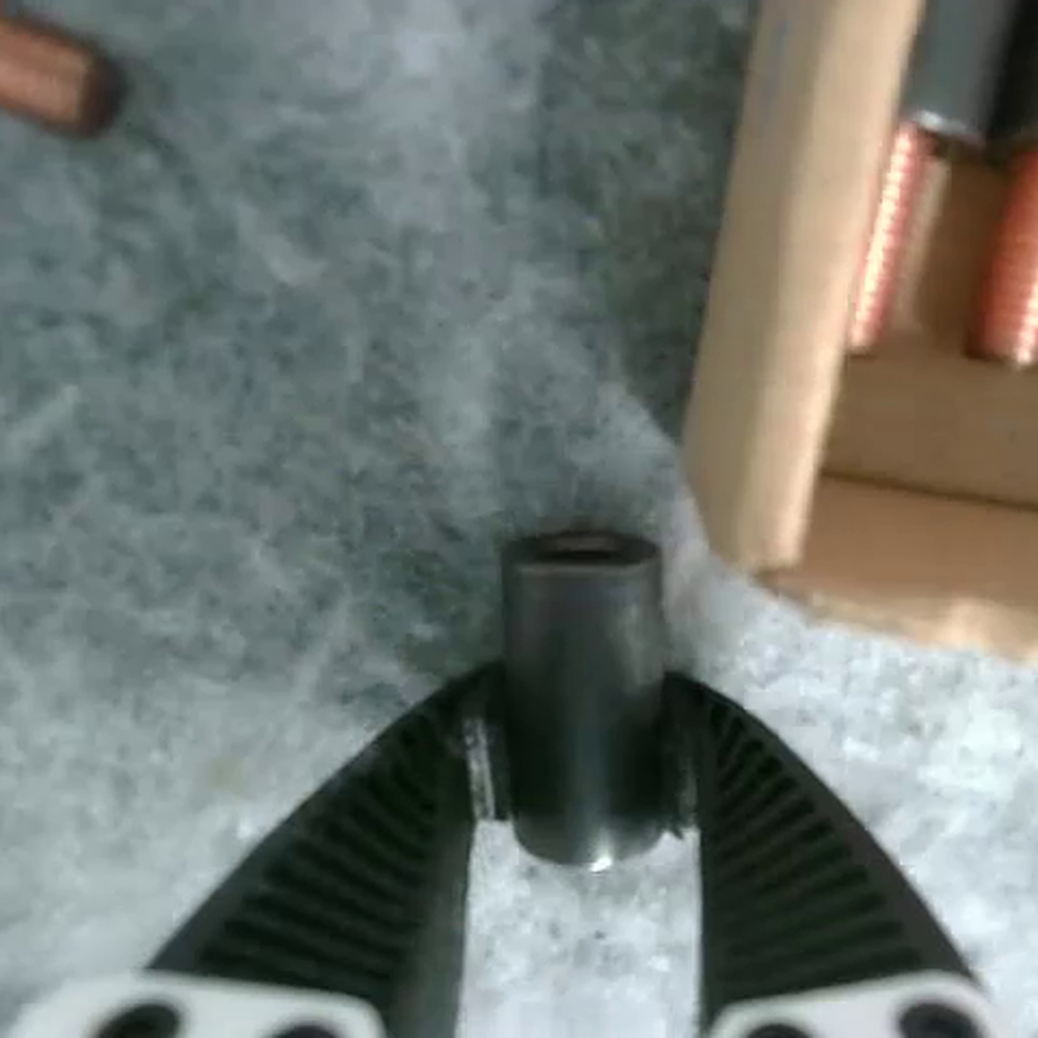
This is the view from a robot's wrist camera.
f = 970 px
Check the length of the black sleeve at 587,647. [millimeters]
End to end, the black sleeve at 587,647 spans about 35 mm.
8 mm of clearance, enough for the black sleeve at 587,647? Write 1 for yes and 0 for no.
0
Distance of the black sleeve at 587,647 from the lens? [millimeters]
Looking through the camera, the black sleeve at 587,647 is about 93 mm away.
